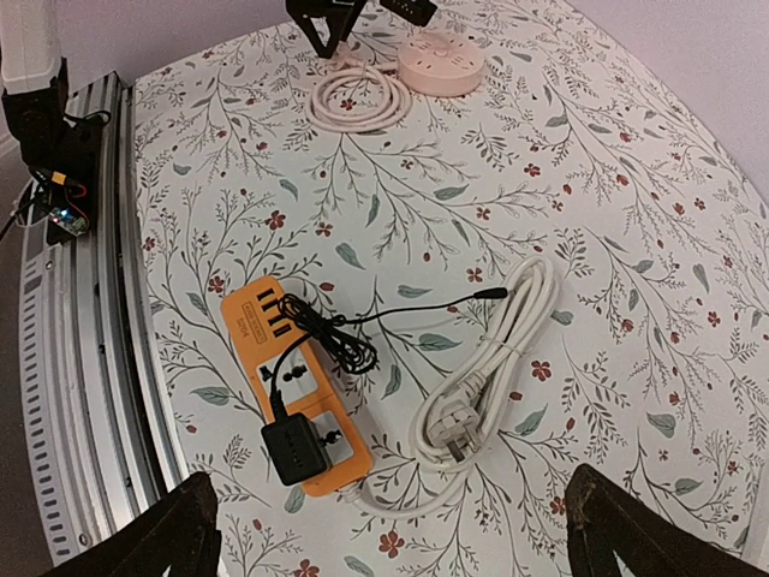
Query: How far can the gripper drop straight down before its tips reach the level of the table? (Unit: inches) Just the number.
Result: 7.4
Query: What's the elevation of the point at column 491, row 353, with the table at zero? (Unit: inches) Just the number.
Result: 0.8
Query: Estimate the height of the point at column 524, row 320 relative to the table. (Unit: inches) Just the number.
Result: 1.2
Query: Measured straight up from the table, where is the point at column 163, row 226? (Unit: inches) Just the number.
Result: 0.0
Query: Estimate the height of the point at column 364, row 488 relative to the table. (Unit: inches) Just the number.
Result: 0.0
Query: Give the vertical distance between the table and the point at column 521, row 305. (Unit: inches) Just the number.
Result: 0.8
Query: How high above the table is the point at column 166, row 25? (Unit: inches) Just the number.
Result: 1.6
